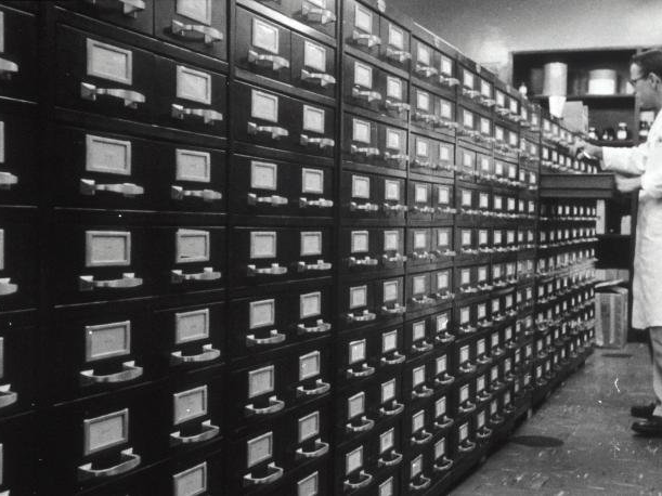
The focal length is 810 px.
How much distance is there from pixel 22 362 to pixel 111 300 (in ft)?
0.68

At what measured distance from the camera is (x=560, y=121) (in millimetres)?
5008

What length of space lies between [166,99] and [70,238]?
348 mm

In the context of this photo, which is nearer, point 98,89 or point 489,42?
point 98,89

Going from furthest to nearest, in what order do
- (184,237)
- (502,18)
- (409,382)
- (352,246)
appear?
(502,18), (409,382), (352,246), (184,237)

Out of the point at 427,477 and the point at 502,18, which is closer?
the point at 427,477

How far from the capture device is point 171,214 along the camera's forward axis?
1.52 metres

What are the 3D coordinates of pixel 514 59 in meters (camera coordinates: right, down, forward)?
(1.64, -1.70, 7.29)

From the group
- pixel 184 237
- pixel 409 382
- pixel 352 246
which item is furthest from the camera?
pixel 409 382

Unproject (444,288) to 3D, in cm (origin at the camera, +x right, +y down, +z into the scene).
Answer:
(42, 15, 301)

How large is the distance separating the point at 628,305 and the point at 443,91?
4578 mm

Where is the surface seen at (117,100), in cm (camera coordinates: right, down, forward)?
(-36, -25, 136)

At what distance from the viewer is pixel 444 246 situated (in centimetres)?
300

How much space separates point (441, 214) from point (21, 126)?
197 cm

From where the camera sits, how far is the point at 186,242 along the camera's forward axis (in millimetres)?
1565

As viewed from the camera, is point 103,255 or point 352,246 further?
point 352,246

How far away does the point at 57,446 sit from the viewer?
127 centimetres

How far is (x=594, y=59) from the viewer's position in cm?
716

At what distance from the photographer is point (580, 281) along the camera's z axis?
543 cm

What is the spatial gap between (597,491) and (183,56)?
2340 millimetres

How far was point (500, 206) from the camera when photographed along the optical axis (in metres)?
3.65

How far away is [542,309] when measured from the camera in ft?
14.5

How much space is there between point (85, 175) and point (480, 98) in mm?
2333
